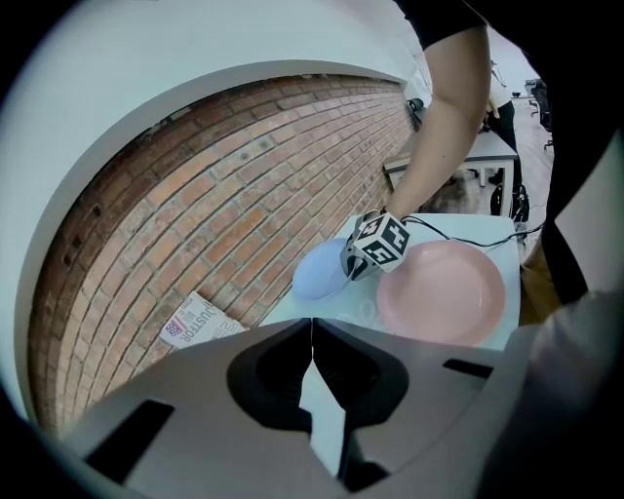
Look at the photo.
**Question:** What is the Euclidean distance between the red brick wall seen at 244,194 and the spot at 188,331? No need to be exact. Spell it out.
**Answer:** forty-six centimetres

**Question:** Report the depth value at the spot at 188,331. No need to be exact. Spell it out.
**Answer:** thirty-two centimetres

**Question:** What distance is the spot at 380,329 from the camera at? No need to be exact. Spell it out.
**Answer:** twenty-seven centimetres

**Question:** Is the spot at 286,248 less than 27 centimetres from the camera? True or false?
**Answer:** false

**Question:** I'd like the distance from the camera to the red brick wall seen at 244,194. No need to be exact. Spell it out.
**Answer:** forty-four centimetres

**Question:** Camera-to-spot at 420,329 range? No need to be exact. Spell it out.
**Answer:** twenty-two centimetres

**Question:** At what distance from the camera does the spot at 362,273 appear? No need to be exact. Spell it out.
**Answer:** thirty-six centimetres

